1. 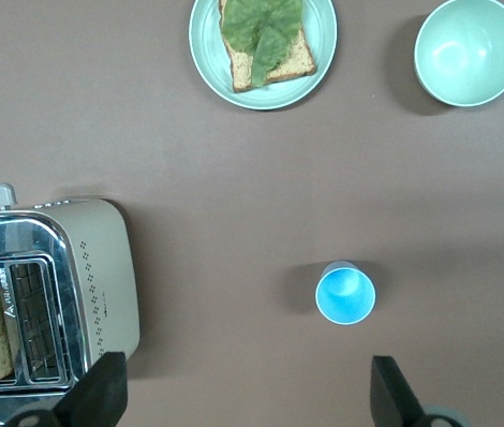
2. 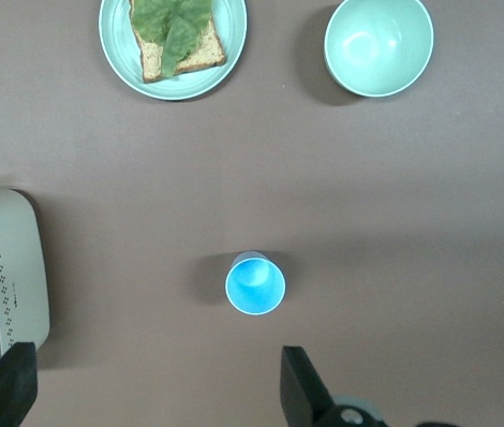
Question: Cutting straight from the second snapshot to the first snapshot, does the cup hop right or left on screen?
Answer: right

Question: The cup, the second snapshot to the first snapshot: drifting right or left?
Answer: right

